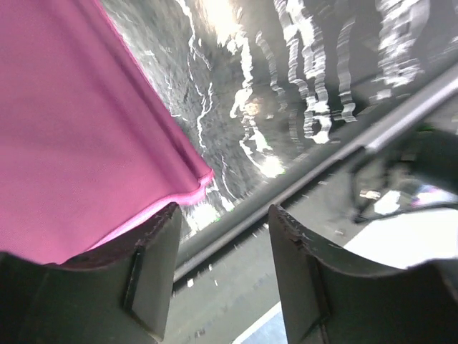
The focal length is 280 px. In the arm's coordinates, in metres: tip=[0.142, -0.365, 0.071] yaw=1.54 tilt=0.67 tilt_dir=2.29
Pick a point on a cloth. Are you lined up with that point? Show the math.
Cloth: at (96, 155)
Going straight down, the gripper lands at: (190, 176)
Offset right in the picture ≈ -0.054 m
Offset up in the picture ≈ 0.021 m
Picture right, in the arm's axes = (cos(yaw), sin(yaw)) = (cos(1.54), sin(1.54)) = (0.031, 1.000)
Picture up, in the arm's axes = (-sin(yaw), cos(yaw)) = (-1.000, 0.031)
Move = offset right × picture right + offset up × picture up = -0.054 × (0.031, 1.000) + 0.021 × (-1.000, 0.031) = (-0.023, -0.053) m
Target = tip + move = (0.142, -0.365) + (-0.023, -0.053) = (0.119, -0.418) m
Distance to move = √((-0.023)² + (-0.053)²) = 0.058 m
Lined up (within 0.02 m)? 0.058 ≥ 0.02, so no
